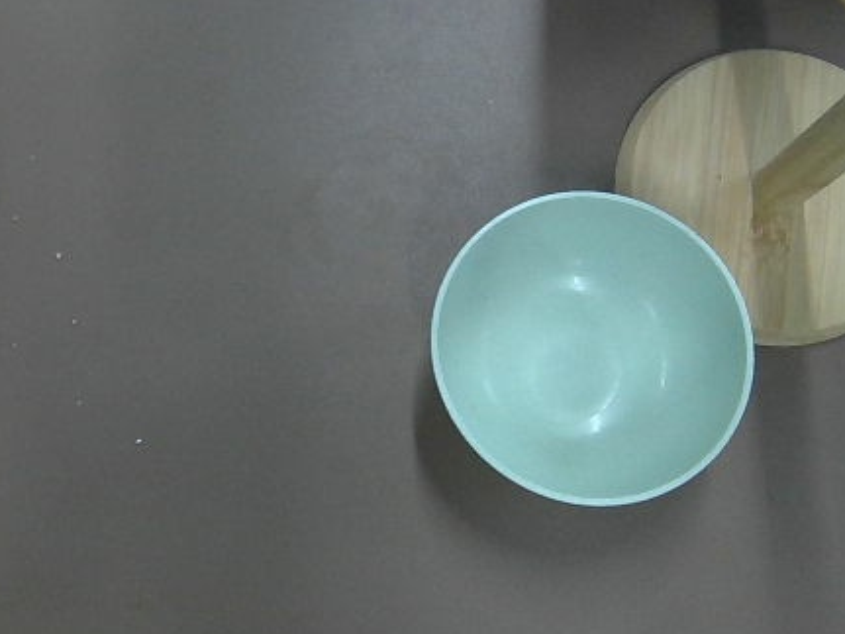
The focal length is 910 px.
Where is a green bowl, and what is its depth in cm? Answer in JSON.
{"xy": [593, 328], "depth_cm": 42.6}
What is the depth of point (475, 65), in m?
0.47
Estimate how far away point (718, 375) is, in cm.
38.8
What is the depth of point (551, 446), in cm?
41.1
